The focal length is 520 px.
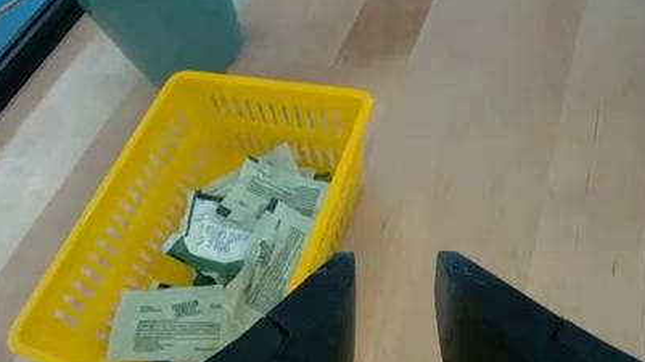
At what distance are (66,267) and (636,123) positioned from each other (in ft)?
0.923

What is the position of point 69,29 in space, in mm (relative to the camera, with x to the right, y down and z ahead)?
(-207, -124, 429)

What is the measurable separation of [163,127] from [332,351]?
0.218m

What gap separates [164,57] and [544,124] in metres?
0.228

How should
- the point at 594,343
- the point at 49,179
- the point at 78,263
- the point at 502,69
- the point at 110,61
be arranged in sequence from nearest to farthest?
the point at 594,343 < the point at 78,263 < the point at 502,69 < the point at 49,179 < the point at 110,61

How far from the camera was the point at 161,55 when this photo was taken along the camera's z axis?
1.070 feet

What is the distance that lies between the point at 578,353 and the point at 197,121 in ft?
0.822

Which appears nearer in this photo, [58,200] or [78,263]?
[78,263]

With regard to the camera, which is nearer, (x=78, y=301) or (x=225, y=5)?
(x=78, y=301)

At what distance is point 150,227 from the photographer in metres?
0.265

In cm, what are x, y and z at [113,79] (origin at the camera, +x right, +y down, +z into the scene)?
(-15.1, -7.3, 37.9)

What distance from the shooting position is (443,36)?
32.8 centimetres

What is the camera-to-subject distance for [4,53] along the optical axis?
397 mm

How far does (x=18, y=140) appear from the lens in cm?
36.5

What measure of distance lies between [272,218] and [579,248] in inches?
5.63

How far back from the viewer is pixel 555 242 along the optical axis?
0.237 metres

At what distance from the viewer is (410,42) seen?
13.09 inches

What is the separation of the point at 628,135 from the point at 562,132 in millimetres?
31

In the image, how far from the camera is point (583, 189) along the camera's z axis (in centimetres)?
24.9

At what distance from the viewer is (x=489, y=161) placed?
0.882ft

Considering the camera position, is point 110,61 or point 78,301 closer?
point 78,301

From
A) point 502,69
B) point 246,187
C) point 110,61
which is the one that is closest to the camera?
point 246,187

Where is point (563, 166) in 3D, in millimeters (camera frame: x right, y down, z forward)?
(121, -7, 258)
